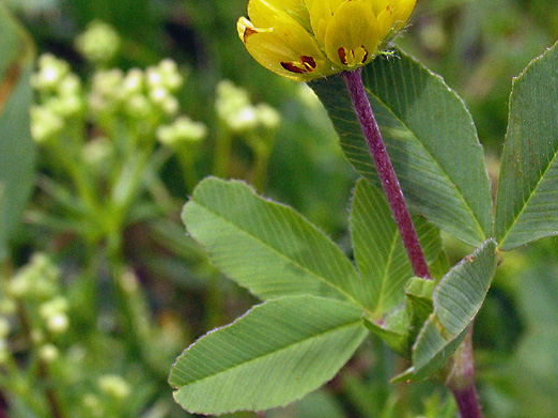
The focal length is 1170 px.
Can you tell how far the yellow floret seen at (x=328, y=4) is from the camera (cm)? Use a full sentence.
The camera sees the yellow floret seen at (x=328, y=4) at a depth of 9.2 centimeters.
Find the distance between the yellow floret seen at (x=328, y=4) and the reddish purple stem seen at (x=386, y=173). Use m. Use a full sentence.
The real-world distance between the yellow floret seen at (x=328, y=4) and the reddish purple stem seen at (x=386, y=173) is approximately 0.016 meters.
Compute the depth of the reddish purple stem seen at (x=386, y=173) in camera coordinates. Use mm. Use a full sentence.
The reddish purple stem seen at (x=386, y=173) appears at a camera distance of 101 millimeters.
